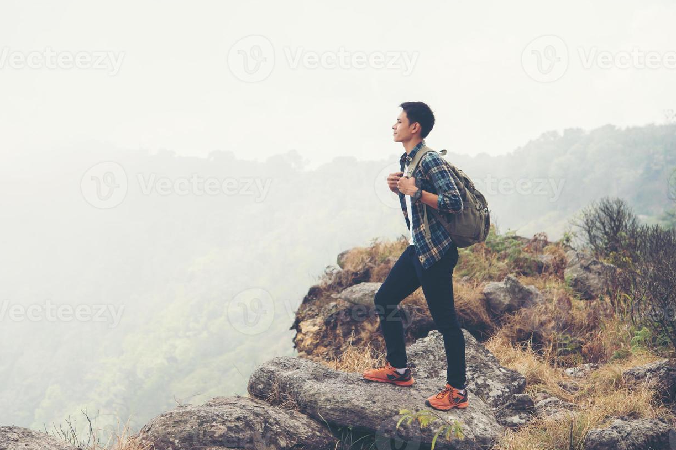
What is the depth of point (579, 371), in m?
5.520
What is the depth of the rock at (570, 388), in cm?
497.7
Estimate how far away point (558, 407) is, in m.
4.301
